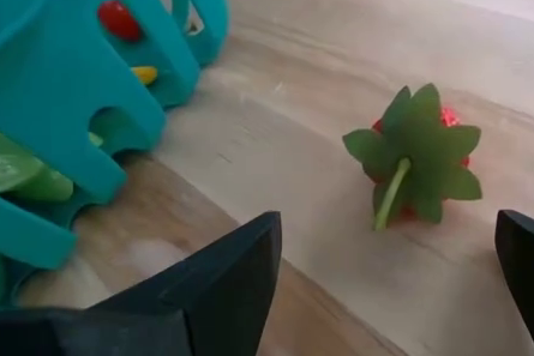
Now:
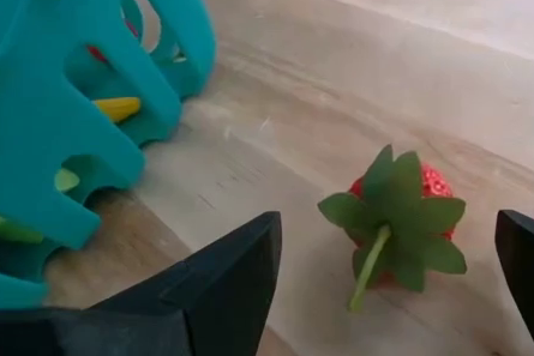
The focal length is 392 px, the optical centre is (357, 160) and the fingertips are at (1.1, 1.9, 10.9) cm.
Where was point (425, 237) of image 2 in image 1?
[442, 168]
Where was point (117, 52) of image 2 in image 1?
[143, 11]
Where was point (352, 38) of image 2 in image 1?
[357, 7]
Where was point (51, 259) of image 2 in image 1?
[78, 216]
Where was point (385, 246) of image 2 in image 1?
[406, 176]
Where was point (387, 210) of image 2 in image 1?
[406, 144]
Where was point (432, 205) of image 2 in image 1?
[449, 135]
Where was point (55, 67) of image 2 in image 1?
[88, 20]
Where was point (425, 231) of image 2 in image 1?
[443, 161]
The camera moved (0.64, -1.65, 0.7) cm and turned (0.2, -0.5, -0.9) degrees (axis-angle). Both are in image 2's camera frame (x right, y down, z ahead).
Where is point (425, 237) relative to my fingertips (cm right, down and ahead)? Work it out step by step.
Same point in image 1: (442, 168)
Lens distortion: small
Without the rotation = (442, 168) rotated by (-0.2, 0.5, 0.9) degrees = (445, 171)
Shift in y = 171 − 237 = -66 px
Pixels from centre = 171 − 160 = 11 px
Depth = (focal length × move down − pixels from centre × move ahead) ÷ shift = (392 × (-1.65) − 11 × 0.7) ÷ (-66) = (-646.8 − 7.7) ÷ (-66) = -654.5 ÷ (-66) = 9.9 cm
Right of the camera = (x − centre x) × depth ÷ focal length = (425 − 357) × 9.9 ÷ 392 = 1.7 cm
Down from the camera = (y − centre y) × depth ÷ focal length = (237 − 160) × 9.9 ÷ 392 = 1.9 cm
Offset = (right, down, depth) − fingertips = (1.7, 1.9, 9.9) − (1.1, 1.9, 10.9) = (0.6, 0.0, -1.0) cm
Is that point where the fingertips would close? yes
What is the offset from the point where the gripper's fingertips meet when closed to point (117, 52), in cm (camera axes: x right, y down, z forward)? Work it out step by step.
Same point in image 1: (143, 11)
Lens distortion: small
Without the rotation = (143, 11) rotated by (-0.2, 0.5, 0.9) degrees = (150, 10)
Shift in y = 10 − 52 = -42 px
Pixels from centre = 10 − 160 = -150 px
Depth = (focal length × move down − pixels from centre × move ahead) ÷ shift = (392 × (-1.65) − (-150) × 0.7) ÷ (-42) = (-646.8 − (-105)) ÷ (-42) = -541.8 ÷ (-42) = 12.9 cm
Right of the camera = (x − centre x) × depth ÷ focal length = (117 − 357) × 12.9 ÷ 392 = -7.9 cm
Down from the camera = (y − centre y) × depth ÷ focal length = (52 − 160) × 12.9 ÷ 392 = -3.6 cm
Offset = (right, down, depth) − fingertips = (-7.9, -3.6, 12.9) − (1.1, 1.9, 10.9) = (-9.0, -5.5, 2.0) cm
Is that point where the fingertips would close? no
